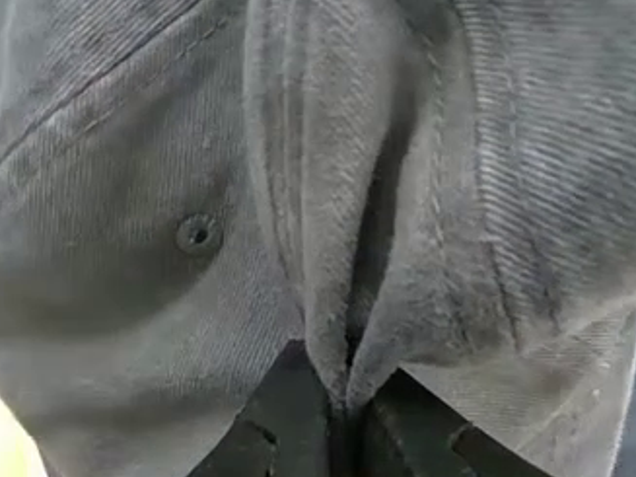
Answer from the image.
camera-to-pixel column 605, row 69 distance (centimeters):
8.2
pixel column 166, row 205 depth value (centimeters):
11.7
pixel column 199, row 51 to pixel column 343, row 78 depth separation (centimeters):
2.3
pixel column 407, row 405 depth from viewpoint (centimeters):
8.1
camera-to-pixel column 428, row 384 distance (centimeters):
9.8
